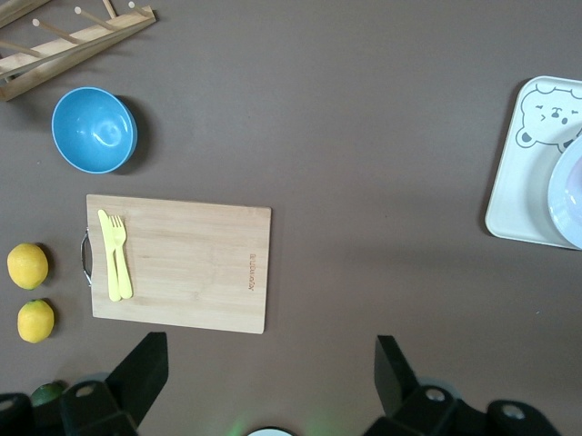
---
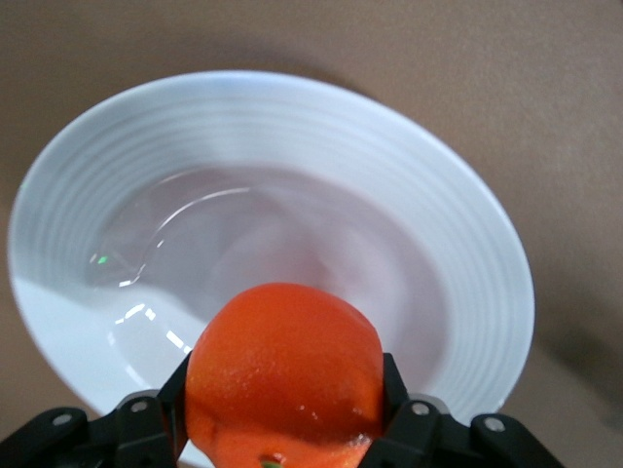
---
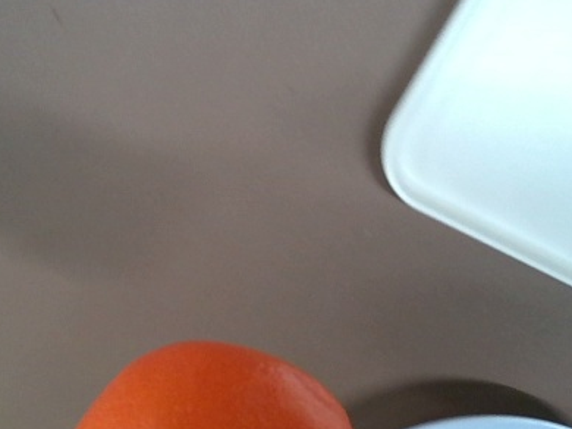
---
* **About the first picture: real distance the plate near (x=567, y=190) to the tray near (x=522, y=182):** 8.0 cm.
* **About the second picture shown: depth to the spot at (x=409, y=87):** 13.5 cm.
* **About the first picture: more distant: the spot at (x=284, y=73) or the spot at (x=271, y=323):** The spot at (x=271, y=323).
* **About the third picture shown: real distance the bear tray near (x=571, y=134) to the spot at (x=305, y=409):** 22.7 cm.
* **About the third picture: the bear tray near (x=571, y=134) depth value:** 29.3 cm.
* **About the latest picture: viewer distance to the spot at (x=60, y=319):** 34.0 cm.
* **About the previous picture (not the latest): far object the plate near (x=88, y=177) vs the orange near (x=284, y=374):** The plate.
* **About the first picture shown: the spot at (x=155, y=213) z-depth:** 62.1 cm.
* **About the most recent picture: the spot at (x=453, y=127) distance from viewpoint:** 29.1 cm.
